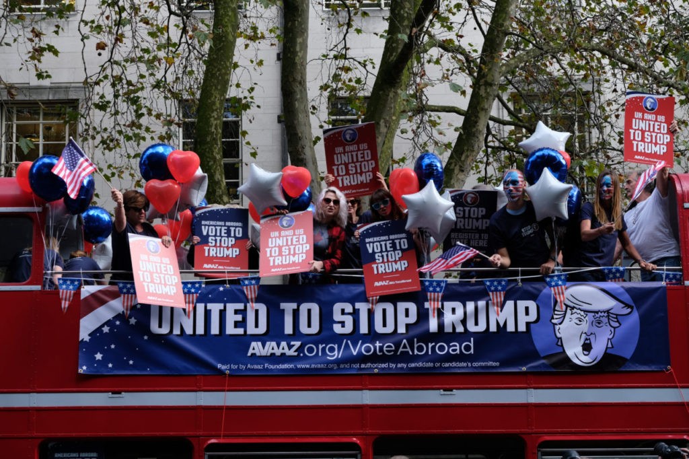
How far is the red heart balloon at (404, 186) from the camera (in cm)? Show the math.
Edges: (404, 167), (404, 209)
Actual size ≈ 38.8 cm
Size in pixels = 209 − 167 = 42 px
Focal length ≈ 850 px
Distance = focal length × actual size / size in pixels = 850 × 38.8 / 42 = 785.2 cm
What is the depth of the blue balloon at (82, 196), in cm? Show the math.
Edges: (65, 208), (95, 186)
Actual size ≈ 32.9 cm
Size in pixels = √((95 − 65)² + (208 − 186)²) = 37 px
Distance = focal length × actual size / size in pixels = 850 × 32.9 / 37 = 755.8 cm
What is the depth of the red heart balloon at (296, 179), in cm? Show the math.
Edges: (294, 165), (294, 198)
Actual size ≈ 30.3 cm
Size in pixels = 198 − 165 = 33 px
Distance = focal length × actual size / size in pixels = 850 × 30.3 / 33 = 780.5 cm
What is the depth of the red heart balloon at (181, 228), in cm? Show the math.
Edges: (179, 212), (179, 246)
Actual size ≈ 33.4 cm
Size in pixels = 246 − 212 = 34 px
Distance = focal length × actual size / size in pixels = 850 × 33.4 / 34 = 835.0 cm
